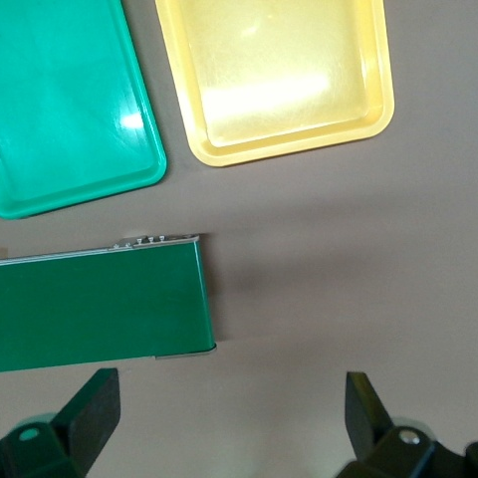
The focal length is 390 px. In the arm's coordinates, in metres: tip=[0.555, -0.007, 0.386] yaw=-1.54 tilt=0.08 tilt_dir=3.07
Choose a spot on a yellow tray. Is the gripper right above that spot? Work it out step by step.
Yellow tray: at (280, 77)
Going straight down, the gripper lands at: (253, 227)
Gap right in the picture ≈ 0.040 m
Gap up in the picture ≈ 0.200 m
Picture right, in the arm's axes = (cos(yaw), sin(yaw)) = (cos(-1.54), sin(-1.54)) = (0.031, -1.000)
Picture up, in the arm's axes = (-sin(yaw), cos(yaw)) = (1.000, 0.031)
Move = gap right × picture right + gap up × picture up = 0.040 × (0.031, -1.000) + 0.200 × (1.000, 0.031) = (0.201, -0.034) m
Target = tip + move = (0.555, -0.007) + (0.201, -0.034) = (0.756, -0.041) m
Length of the move = √(0.201² + (-0.034)²) = 0.204 m
Lined up (within 0.02 m)? 0.204 ≥ 0.02, so no
